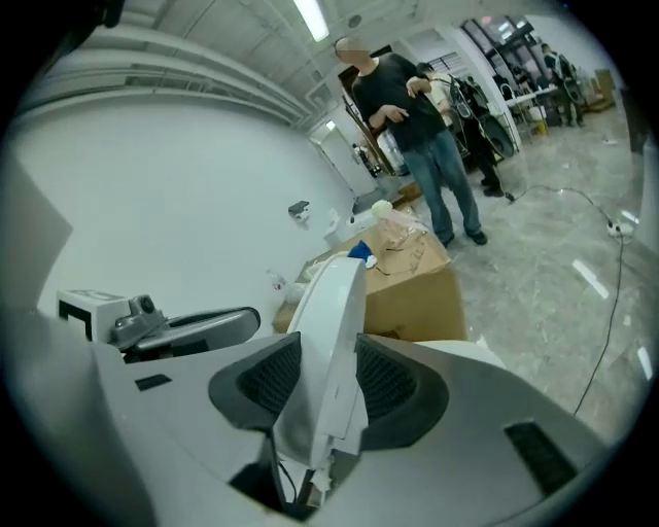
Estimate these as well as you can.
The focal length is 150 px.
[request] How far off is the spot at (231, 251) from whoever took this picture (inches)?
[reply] 28.6
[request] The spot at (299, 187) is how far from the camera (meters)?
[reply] 1.651
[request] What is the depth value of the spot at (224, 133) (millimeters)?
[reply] 1006
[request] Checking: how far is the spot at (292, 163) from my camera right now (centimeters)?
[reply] 183.5
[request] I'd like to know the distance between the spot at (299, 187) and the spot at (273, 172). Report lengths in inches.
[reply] 14.0
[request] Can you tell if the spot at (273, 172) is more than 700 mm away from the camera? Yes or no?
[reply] yes
